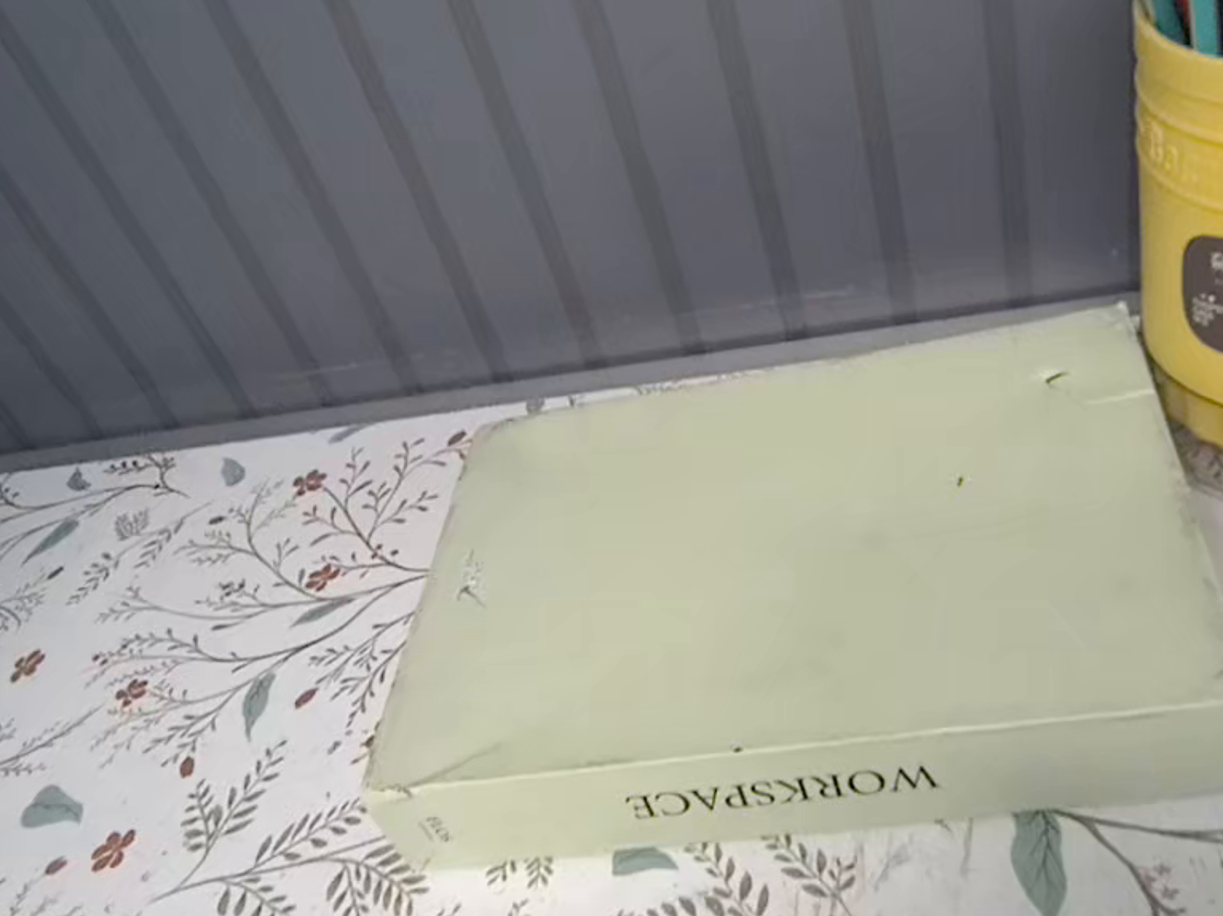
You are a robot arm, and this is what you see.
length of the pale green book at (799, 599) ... 0.269 m
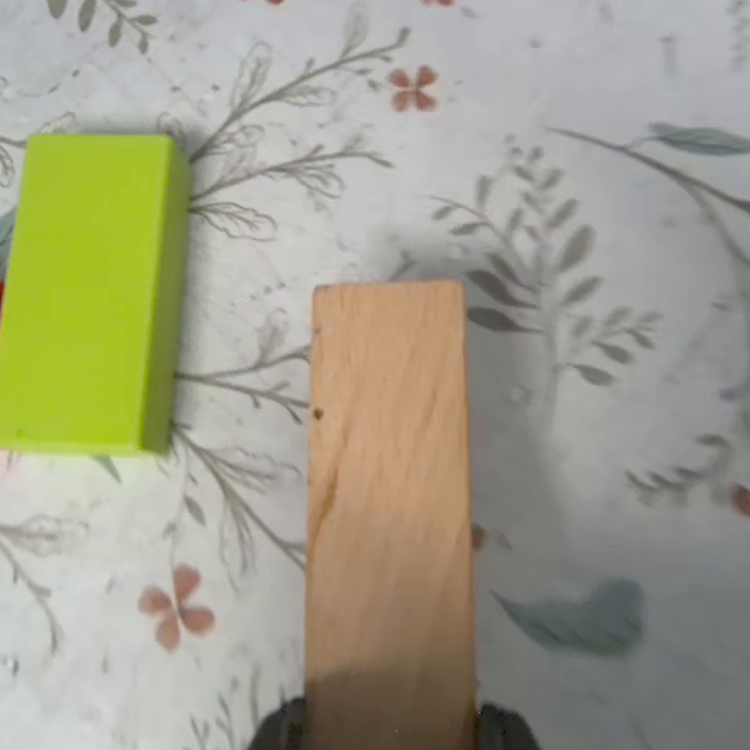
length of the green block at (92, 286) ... 0.060 m
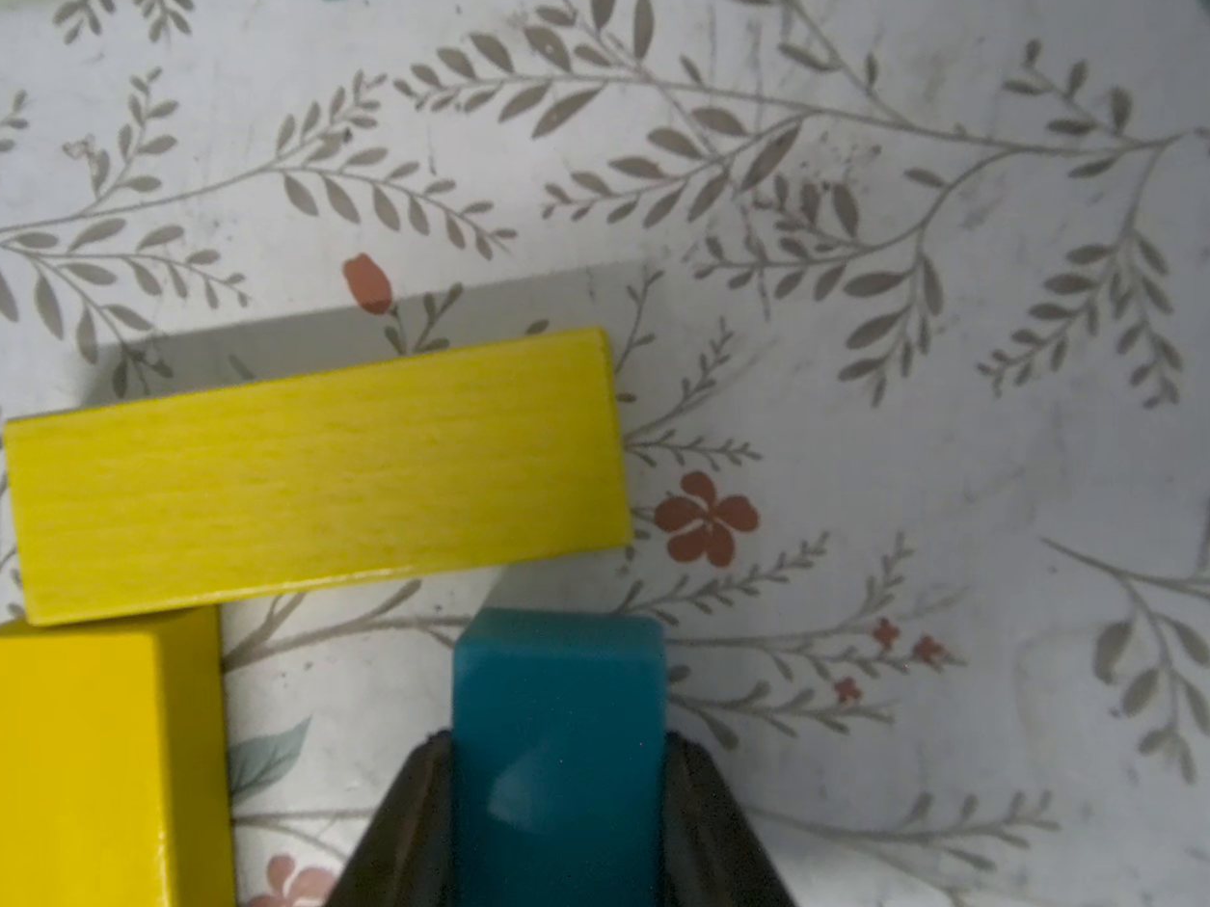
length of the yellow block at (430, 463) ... 0.089 m
